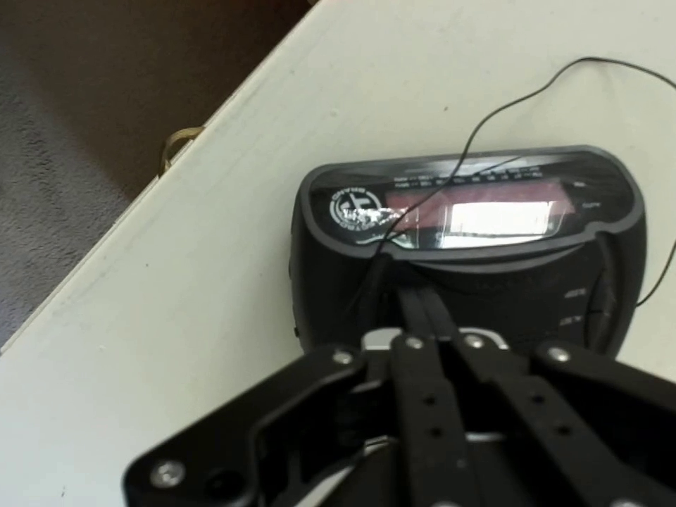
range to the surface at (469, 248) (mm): 183
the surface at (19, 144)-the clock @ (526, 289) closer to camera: clock @ (526, 289)
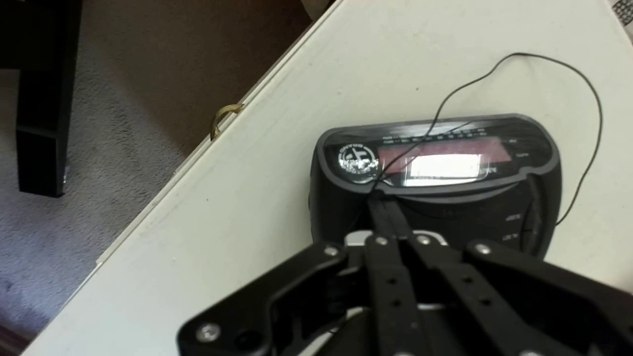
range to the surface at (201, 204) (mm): 204
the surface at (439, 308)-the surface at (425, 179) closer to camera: surface at (439, 308)
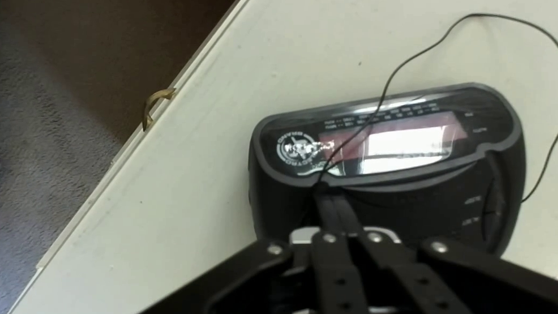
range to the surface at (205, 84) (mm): 193
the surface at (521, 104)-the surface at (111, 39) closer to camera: surface at (521, 104)
